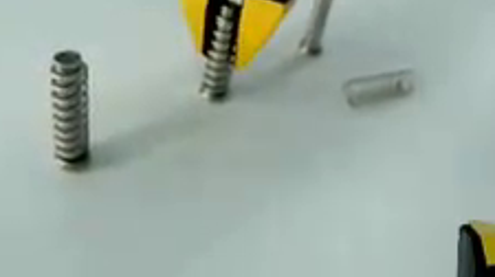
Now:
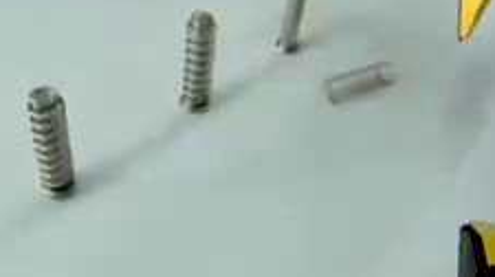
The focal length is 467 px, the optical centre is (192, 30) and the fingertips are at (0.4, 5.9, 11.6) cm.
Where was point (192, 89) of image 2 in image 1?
[213, 77]
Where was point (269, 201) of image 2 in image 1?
[282, 193]
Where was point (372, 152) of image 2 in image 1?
[387, 156]
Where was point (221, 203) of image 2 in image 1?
[233, 190]
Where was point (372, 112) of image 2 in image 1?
[390, 118]
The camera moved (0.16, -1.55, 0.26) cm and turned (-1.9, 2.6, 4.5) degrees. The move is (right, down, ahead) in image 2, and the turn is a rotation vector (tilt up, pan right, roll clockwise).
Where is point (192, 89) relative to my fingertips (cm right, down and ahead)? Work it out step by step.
In image 1: (213, 77)
Lens distortion: small
Without the rotation = (213, 77) rotated by (1.9, -2.6, -4.5) degrees = (195, 60)
Disparity in y = 60 - 89 = -29 px
Pixels from centre = 60 - 30 = 30 px
Depth = (focal length * move down - pixels from centre * move ahead) / disparity = (467 * (-1.55) - 30 * 0.26) / (-29) = (-723.85 - 7.8) / (-29) = -731.65 / (-29) = 25.2 cm
Right of the camera = (x - centre x) * depth / focal length = (192 - 192) * 25.2 / 467 = 0.0 cm
Down from the camera = (y - centre y) * depth / focal length = (89 - 30) * 25.2 / 467 = 3.2 cm
Offset = (right, down, depth) - fingertips = (0.0, 3.2, 25.2) - (0.4, 5.9, 11.6) = (-0.4, -2.7, 13.6) cm
Between the fingers? no
